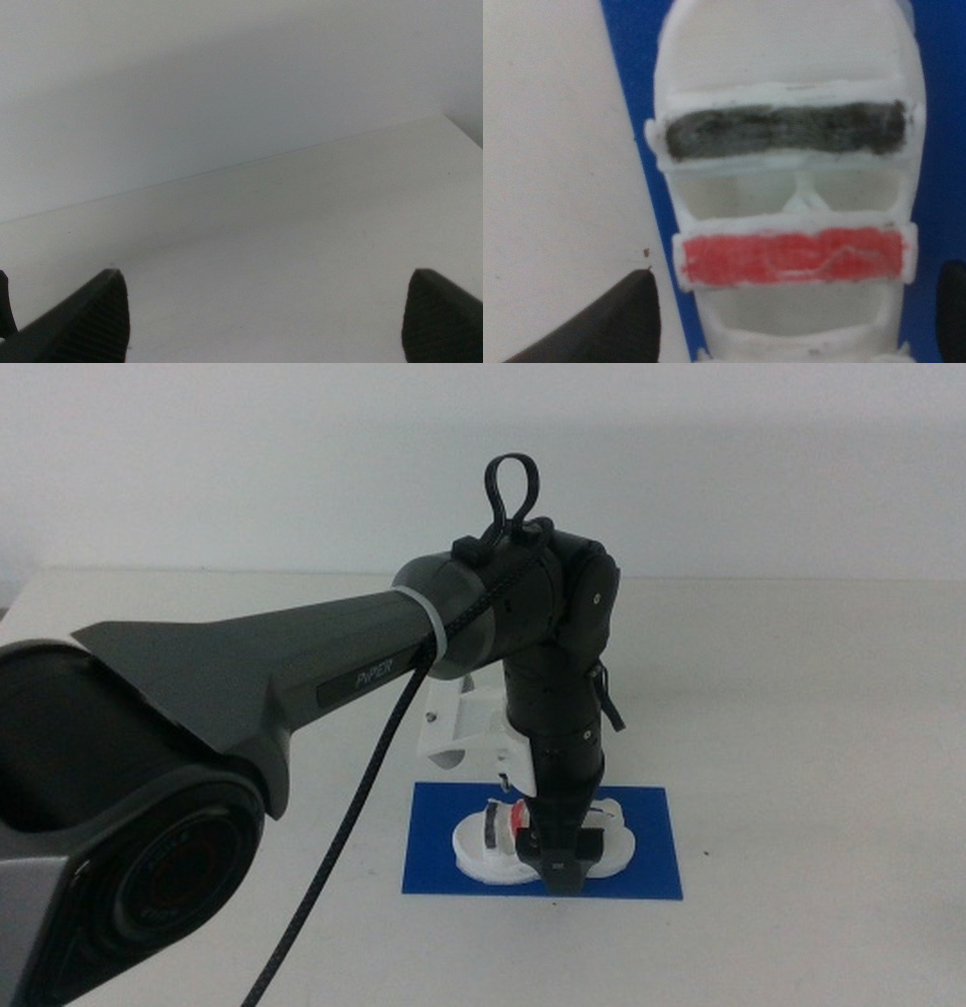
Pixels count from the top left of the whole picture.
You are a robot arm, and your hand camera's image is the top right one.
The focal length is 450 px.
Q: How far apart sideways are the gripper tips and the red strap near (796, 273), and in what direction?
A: It comes to 0.1 inches left.
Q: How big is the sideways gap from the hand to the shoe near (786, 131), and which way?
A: Something like 0.2 inches left.
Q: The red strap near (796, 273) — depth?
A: It's about 3.6 inches away.
